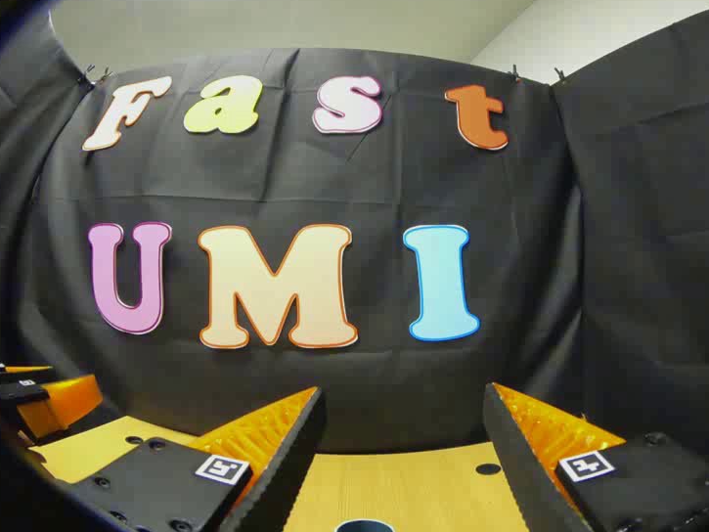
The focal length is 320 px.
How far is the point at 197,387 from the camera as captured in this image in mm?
638

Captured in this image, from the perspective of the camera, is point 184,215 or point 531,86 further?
point 531,86

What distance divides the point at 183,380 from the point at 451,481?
650 mm

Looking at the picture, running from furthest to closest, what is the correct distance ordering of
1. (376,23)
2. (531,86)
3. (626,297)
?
(376,23), (531,86), (626,297)

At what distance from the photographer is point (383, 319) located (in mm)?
679

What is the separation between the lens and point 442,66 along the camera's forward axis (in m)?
0.895

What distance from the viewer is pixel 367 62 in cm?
85.6

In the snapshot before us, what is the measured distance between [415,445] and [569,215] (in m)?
0.871

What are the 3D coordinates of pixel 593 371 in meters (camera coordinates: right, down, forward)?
(0.654, 0.357, 0.647)

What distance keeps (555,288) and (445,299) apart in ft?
1.124

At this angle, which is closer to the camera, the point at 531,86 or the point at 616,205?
the point at 616,205

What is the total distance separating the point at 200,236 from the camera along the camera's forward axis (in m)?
0.659

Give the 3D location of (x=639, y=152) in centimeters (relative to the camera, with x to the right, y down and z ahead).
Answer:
(79.5, -36.9, 55.3)

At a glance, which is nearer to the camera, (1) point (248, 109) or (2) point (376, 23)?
(1) point (248, 109)

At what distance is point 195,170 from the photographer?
674 mm

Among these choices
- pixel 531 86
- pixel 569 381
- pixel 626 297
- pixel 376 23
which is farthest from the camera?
pixel 376 23

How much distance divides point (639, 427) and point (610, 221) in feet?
2.258

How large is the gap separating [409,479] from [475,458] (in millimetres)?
172

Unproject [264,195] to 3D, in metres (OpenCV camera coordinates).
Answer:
(-0.223, -0.189, 0.719)

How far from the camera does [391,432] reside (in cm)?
65.0

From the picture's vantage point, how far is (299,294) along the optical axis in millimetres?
669

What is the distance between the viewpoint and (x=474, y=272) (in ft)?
2.375

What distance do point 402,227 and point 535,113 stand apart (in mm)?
791
